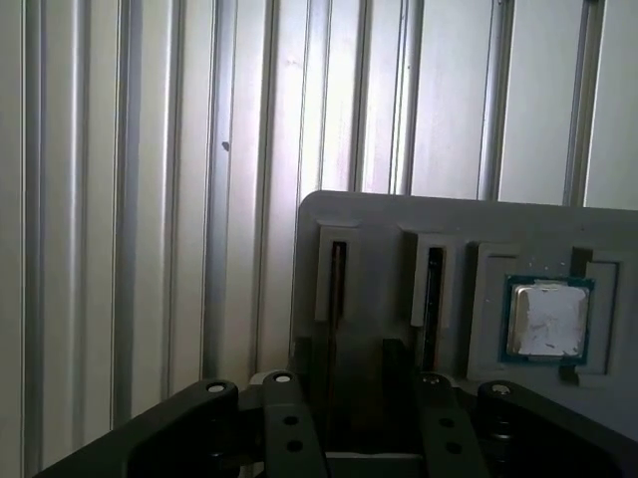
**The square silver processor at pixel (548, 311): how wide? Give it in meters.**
0.032 meters

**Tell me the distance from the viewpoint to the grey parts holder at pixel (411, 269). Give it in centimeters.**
15.7 centimeters

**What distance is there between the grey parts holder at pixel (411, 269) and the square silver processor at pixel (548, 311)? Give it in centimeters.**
5.9 centimeters

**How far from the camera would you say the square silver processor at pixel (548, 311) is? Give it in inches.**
6.2 inches

